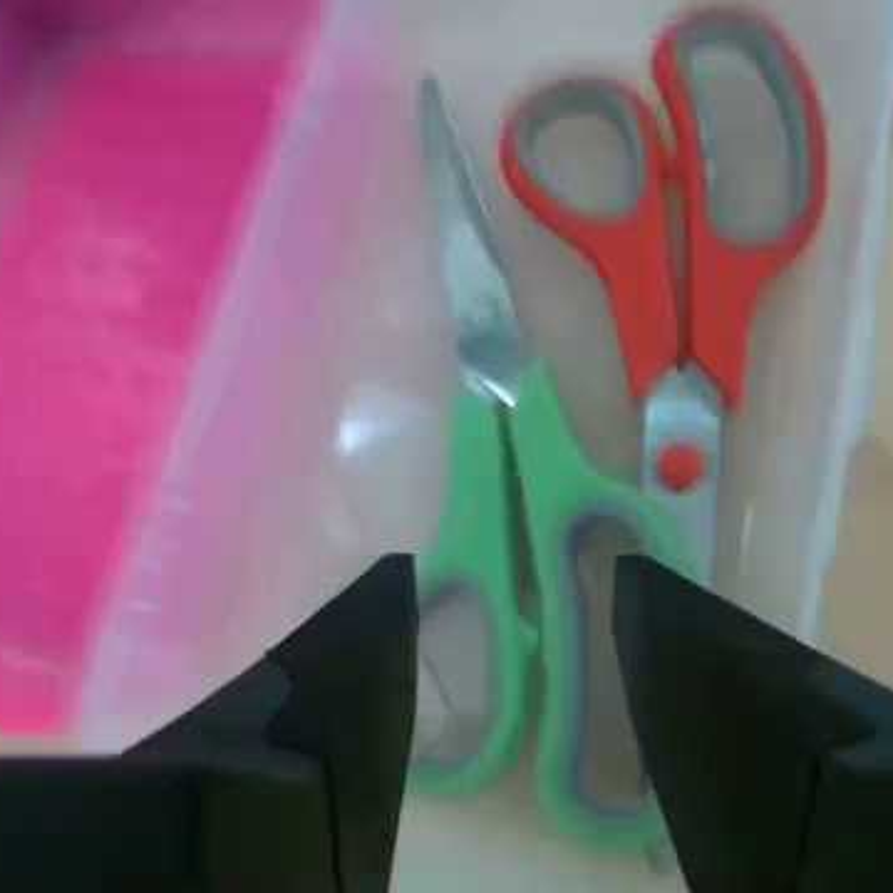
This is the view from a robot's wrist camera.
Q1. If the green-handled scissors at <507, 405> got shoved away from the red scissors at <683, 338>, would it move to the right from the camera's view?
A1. No

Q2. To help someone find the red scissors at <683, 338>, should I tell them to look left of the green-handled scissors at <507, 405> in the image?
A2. No

